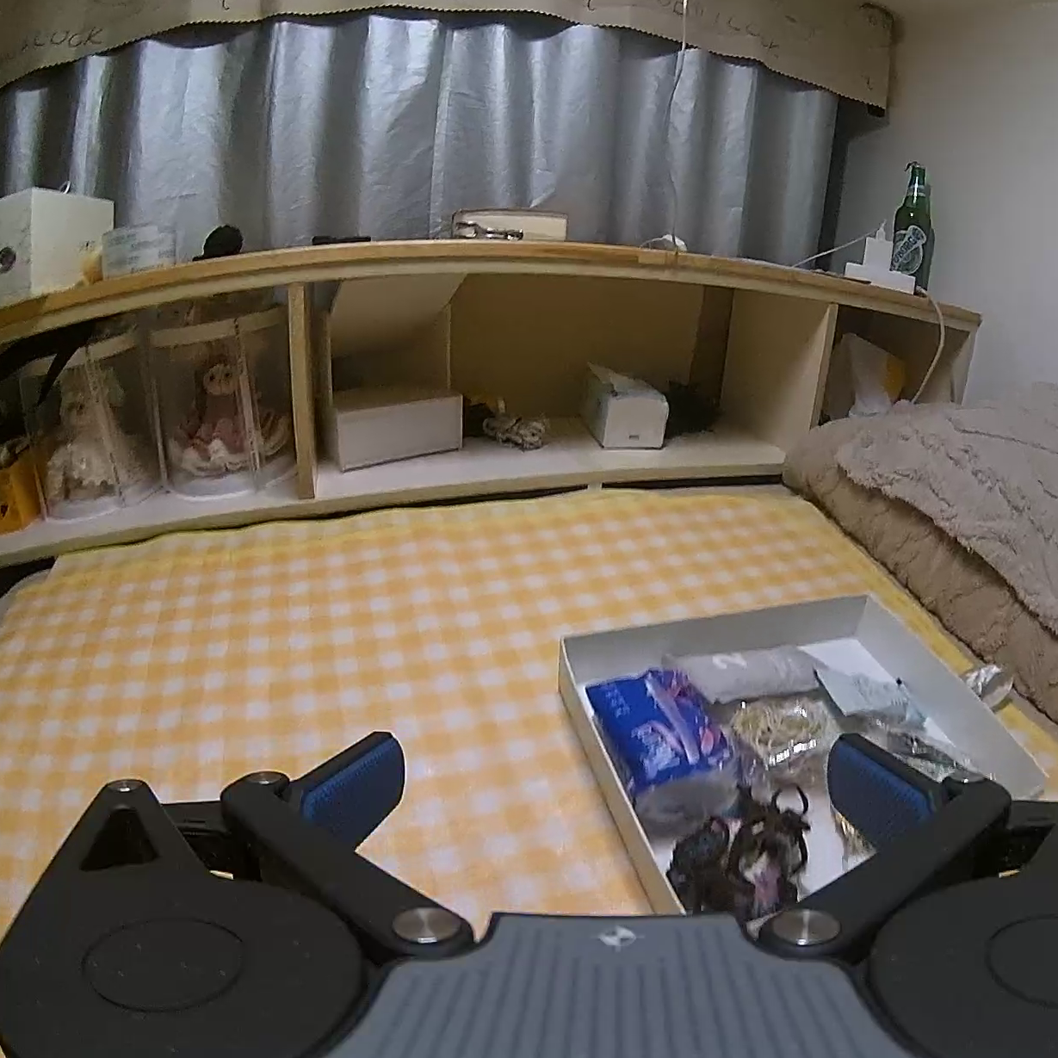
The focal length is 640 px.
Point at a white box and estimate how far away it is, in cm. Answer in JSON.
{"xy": [624, 412], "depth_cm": 84.8}
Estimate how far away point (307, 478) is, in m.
0.648
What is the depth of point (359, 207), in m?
0.747
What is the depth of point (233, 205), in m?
0.684
